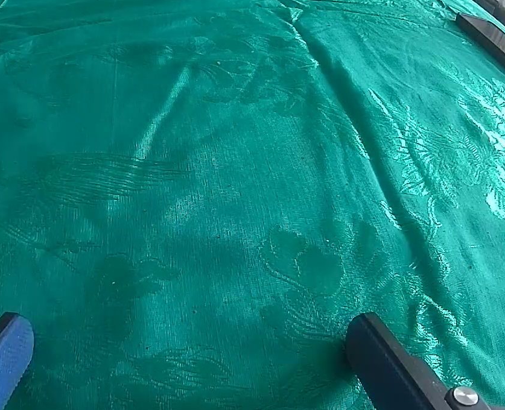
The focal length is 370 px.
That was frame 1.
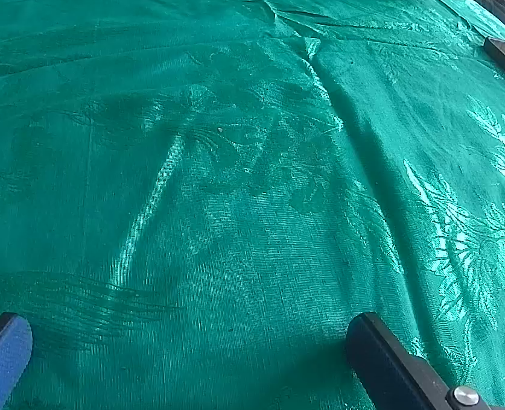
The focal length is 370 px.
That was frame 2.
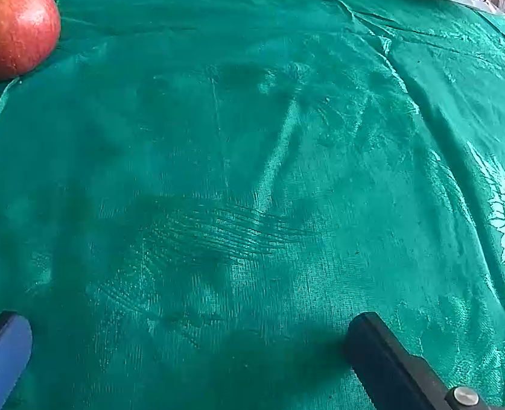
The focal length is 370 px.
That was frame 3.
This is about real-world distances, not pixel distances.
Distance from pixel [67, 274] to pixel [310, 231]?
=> 9 cm
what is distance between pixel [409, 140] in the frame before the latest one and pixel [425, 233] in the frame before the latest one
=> 6 cm
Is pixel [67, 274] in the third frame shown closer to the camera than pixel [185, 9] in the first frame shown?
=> yes
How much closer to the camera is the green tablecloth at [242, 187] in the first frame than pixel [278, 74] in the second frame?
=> 5 cm
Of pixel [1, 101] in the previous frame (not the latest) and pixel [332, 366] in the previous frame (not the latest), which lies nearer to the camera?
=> pixel [332, 366] in the previous frame (not the latest)
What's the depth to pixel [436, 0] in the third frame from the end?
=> 38 cm
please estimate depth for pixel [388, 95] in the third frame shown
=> 20 cm
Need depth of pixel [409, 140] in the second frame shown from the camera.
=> 18 cm
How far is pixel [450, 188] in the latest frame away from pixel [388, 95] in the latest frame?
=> 7 cm
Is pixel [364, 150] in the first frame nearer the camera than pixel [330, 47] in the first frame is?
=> yes
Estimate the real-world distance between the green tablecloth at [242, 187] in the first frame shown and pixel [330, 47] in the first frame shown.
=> 14 cm
